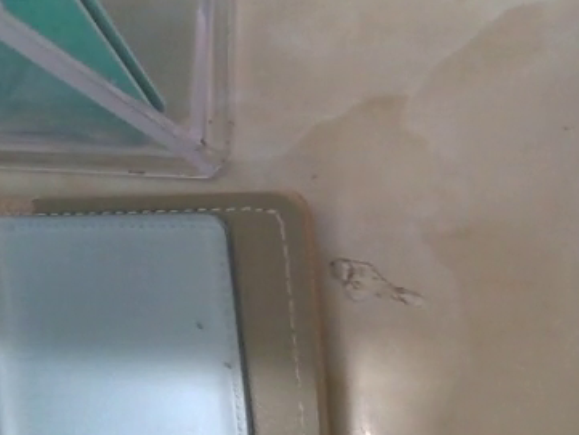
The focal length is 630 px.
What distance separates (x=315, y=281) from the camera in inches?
4.29

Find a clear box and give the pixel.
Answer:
(183, 74)

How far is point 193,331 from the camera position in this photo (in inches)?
4.49

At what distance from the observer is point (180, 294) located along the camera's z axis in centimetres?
11.4

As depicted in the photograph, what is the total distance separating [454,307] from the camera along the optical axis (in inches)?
3.90

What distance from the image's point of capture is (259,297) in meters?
0.109

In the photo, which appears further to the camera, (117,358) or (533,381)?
(117,358)

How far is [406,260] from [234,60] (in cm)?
4.6

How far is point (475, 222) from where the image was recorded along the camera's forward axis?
3.81 inches

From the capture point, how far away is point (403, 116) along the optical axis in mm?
101

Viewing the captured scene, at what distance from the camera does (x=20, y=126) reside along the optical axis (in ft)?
0.394

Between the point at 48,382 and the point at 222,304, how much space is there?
0.144ft

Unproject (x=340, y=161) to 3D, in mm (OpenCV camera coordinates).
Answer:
(9, -9, 106)

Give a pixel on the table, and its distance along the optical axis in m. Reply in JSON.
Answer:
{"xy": [563, 201], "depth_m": 0.091}

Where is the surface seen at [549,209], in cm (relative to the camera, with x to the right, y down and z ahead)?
(3.9, -0.1, 9.2)

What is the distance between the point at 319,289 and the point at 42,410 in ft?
0.212

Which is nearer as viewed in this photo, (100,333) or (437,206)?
(437,206)

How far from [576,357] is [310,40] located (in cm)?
6.6
